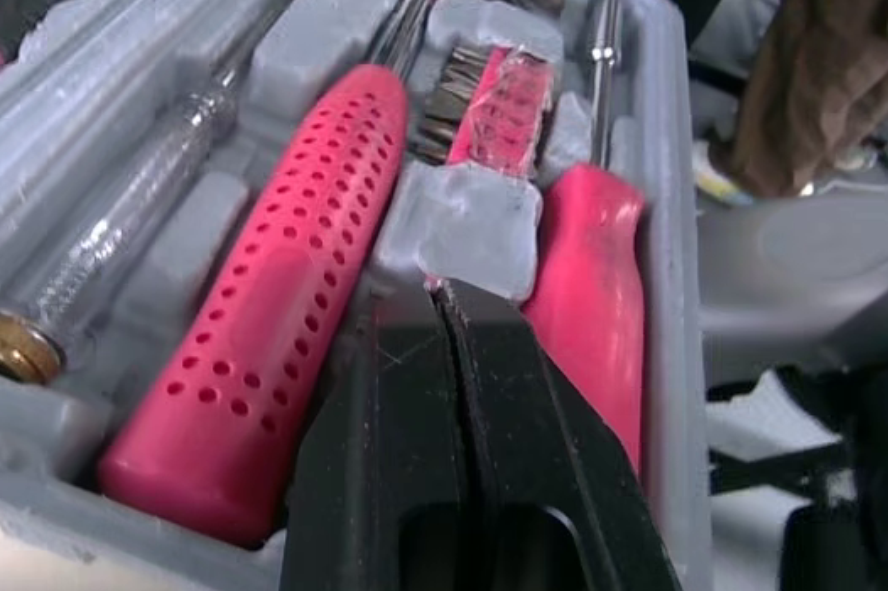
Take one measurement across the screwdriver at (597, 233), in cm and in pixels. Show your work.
Actual span ≈ 1.9 cm
Edge pixels: (541, 233), (635, 233)
Span in pixels = 635 - 541 = 94 px
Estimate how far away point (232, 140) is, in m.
0.133
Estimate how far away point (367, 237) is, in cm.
12.1
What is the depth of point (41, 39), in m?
0.126
